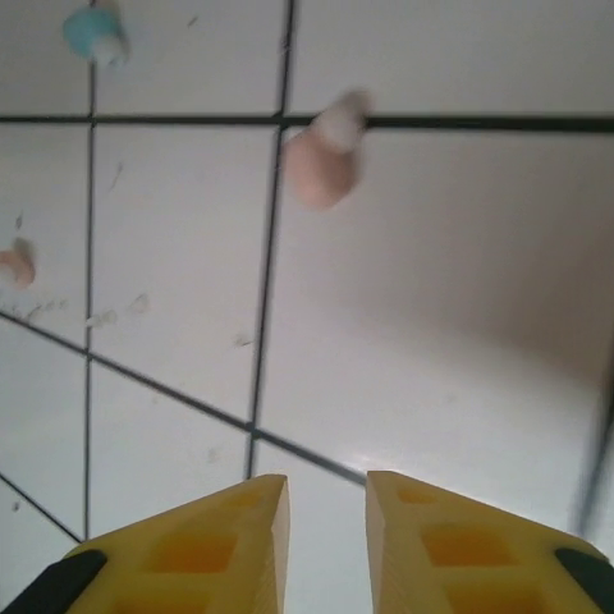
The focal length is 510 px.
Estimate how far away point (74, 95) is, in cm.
20.9
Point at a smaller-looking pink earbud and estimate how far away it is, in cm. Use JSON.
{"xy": [10, 266], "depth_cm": 23.6}
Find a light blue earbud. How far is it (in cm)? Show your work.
Pixel: (91, 32)
Endpoints: (67, 43), (123, 29)
Apparent size = sqrt((123 - 67)**2 + (43 - 29)**2) = 58 px
Physical size ~ 2.1 cm
Distance from the camera = focal length * physical size / apparent size = 510 * 2.1 / 58 = 18.5 cm
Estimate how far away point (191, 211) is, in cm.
17.7
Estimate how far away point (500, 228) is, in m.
0.12
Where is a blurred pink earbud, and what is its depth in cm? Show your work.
Pixel: (320, 173)
Endpoints: (315, 209), (330, 104)
Apparent size = sqrt((330 - 315)**2 + (209 - 104)**2) = 106 px
Physical size ~ 2.9 cm
Distance from the camera = focal length * physical size / apparent size = 510 * 2.9 / 106 = 14.0 cm
